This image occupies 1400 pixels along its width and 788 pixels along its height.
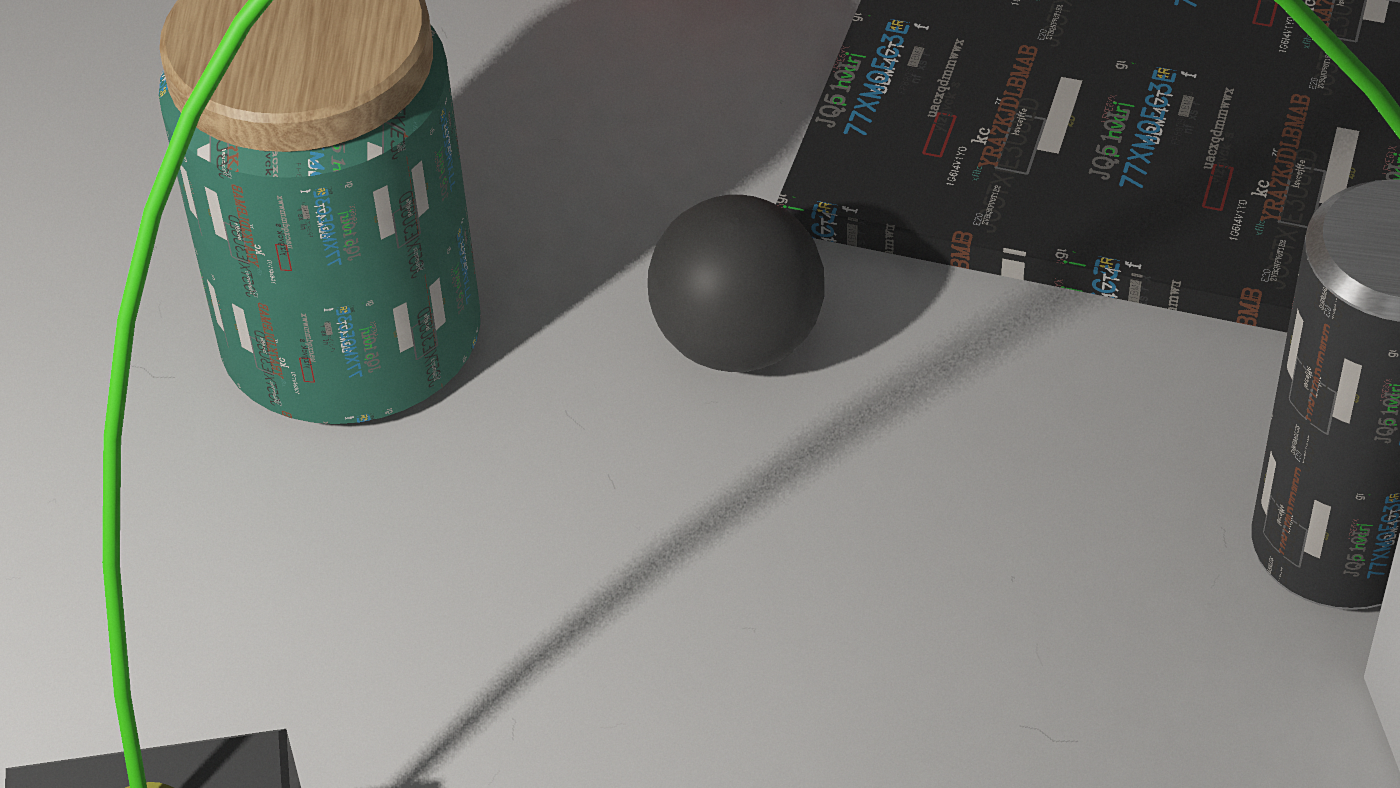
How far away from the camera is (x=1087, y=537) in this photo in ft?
2.781

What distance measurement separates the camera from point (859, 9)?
3.264 ft

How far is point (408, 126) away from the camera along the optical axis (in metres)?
0.809

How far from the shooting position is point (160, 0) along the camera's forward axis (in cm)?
103.0

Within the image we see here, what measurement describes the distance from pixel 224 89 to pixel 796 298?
18.9 cm

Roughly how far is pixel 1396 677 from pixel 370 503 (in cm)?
31.5

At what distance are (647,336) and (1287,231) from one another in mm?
214

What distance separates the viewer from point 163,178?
65.6cm

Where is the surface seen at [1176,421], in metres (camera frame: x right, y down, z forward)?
(0.151, 0.009, 0.877)

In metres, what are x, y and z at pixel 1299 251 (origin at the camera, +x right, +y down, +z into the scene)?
(0.197, -0.047, 0.908)

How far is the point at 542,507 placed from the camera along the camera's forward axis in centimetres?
86.3

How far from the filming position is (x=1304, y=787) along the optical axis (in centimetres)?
78.6

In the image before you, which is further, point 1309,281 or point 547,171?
point 547,171

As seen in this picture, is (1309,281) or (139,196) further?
(139,196)

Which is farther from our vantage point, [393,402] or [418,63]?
[393,402]

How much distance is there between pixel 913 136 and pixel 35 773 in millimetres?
379

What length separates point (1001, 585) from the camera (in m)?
0.837

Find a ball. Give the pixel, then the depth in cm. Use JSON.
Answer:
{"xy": [736, 283], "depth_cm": 85.6}
